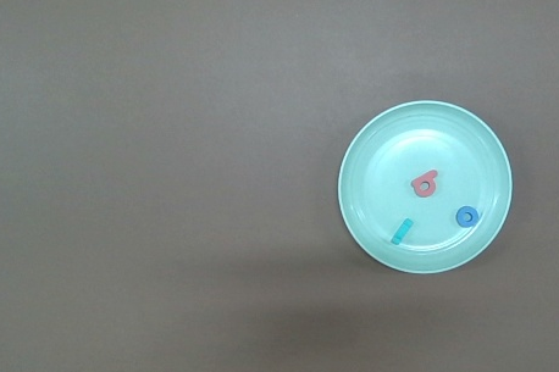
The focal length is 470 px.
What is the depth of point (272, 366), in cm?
59.5
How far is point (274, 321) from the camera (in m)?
0.59
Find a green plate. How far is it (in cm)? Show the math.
Location: (429, 226)
Opposite edges: (363, 248), (486, 126)
Size in pixels = √((486 − 363)² + (248 − 126)²) = 173 px
Actual size ≈ 19.6 cm
Depth = focal length × actual size / size in pixels = 470 × 19.6 / 173 = 53.2 cm
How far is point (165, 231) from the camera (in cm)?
57.3
